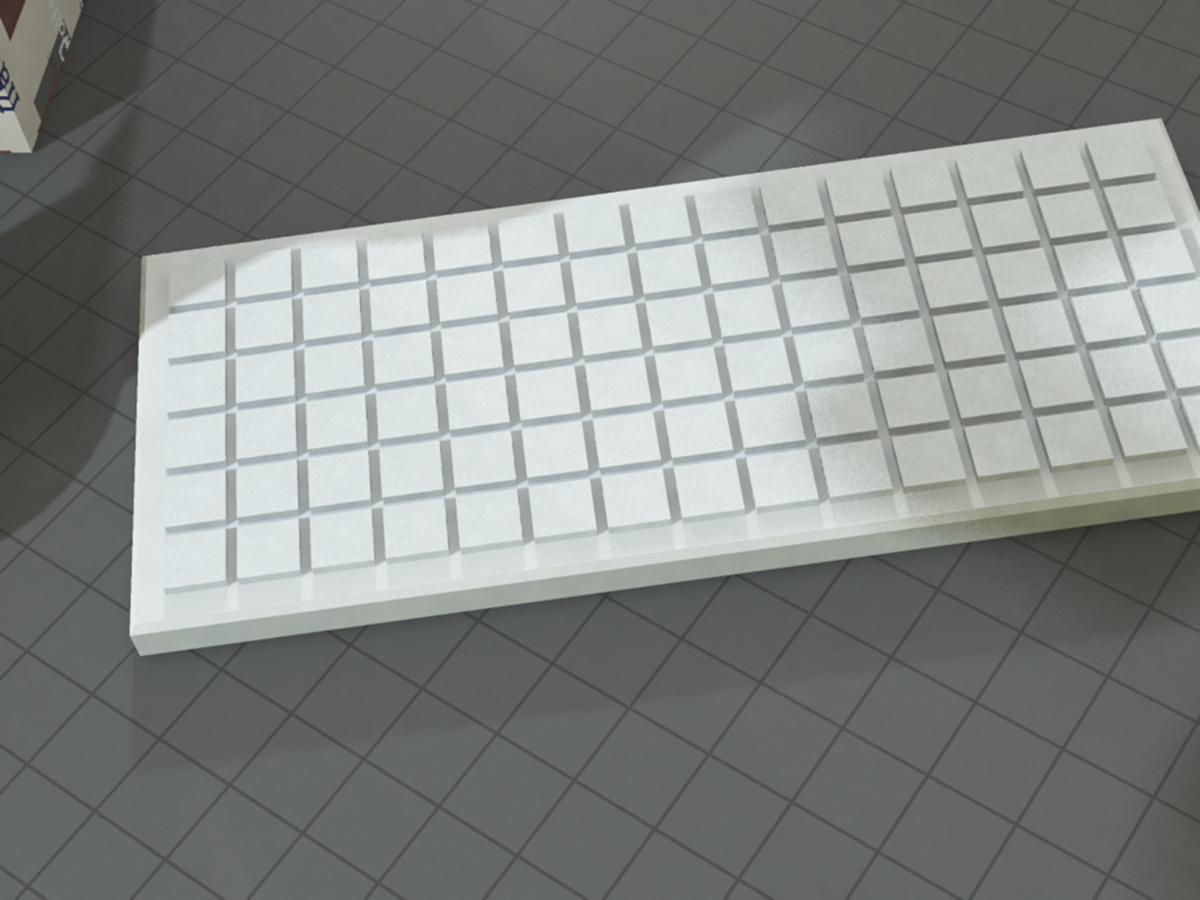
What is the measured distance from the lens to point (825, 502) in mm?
506

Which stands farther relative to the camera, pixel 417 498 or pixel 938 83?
pixel 938 83

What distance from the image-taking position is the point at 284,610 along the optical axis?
50.0 cm

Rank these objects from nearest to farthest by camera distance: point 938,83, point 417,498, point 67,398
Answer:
1. point 417,498
2. point 67,398
3. point 938,83

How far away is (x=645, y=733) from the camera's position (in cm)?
48.7

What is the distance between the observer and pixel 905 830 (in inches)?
18.36

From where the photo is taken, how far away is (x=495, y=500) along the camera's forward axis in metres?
0.511

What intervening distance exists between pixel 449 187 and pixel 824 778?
0.226 metres

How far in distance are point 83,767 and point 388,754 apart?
0.251 feet

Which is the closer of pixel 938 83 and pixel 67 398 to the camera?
pixel 67 398

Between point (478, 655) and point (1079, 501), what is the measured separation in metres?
0.158

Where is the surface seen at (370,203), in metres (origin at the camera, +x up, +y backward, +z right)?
(0.075, -0.600, -0.070)

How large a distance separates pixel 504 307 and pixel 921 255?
11.7cm

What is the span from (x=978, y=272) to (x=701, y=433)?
93mm

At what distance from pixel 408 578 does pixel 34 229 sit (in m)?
0.189

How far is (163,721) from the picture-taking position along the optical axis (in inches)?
19.63

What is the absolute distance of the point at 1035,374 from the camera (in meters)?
0.522

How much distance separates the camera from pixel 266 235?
1.954 ft

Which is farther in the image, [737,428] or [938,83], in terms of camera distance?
[938,83]

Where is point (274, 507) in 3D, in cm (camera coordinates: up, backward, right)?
(-1.5, -51.4, -8.5)

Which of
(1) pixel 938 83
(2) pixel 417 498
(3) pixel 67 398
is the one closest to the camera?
(2) pixel 417 498

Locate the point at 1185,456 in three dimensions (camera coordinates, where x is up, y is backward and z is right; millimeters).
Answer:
(-2, -507, 150)

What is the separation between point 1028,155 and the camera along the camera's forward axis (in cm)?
56.9
